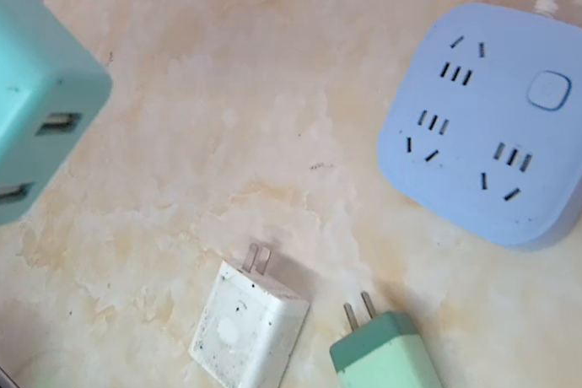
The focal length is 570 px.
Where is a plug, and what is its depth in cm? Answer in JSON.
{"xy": [381, 358], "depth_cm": 26.8}
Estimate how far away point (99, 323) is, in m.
0.441
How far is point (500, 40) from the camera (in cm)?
26.8
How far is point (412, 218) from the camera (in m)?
0.306
